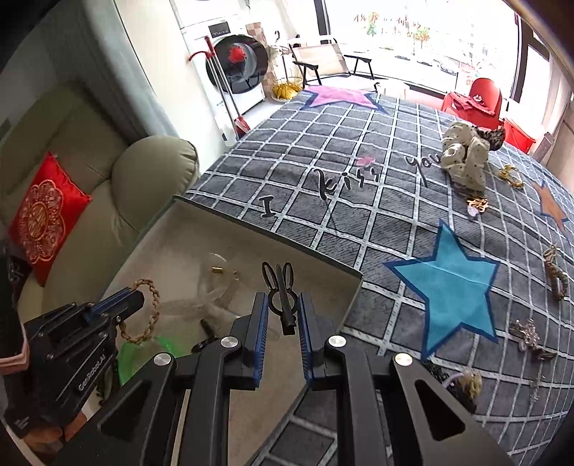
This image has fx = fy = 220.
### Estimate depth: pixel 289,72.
1.515 metres.

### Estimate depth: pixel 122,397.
0.044 metres.

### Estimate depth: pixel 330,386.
0.069 metres.

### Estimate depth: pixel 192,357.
0.075 metres.

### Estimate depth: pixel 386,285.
0.163 metres.

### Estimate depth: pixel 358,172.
0.235 metres.

